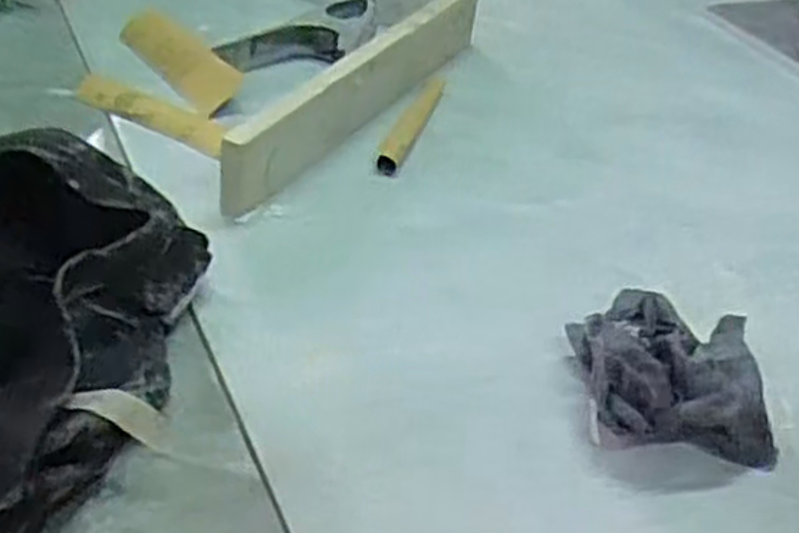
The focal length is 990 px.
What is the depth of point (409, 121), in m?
0.680
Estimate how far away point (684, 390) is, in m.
0.453
